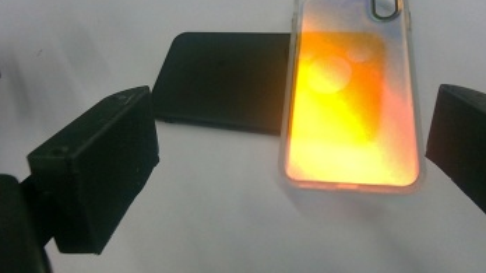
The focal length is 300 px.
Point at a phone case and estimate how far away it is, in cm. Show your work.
Pixel: (349, 128)
Endpoints: (288, 81), (412, 81)
Size in the image = 412 - 288 = 124 px
True size ~ 7.5 cm
Distance = focal length * true size / size in the image = 300 * 7.5 / 124 = 18.1 cm
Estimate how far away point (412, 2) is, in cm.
21.7
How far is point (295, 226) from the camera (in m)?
0.169
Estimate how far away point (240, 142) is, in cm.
20.1
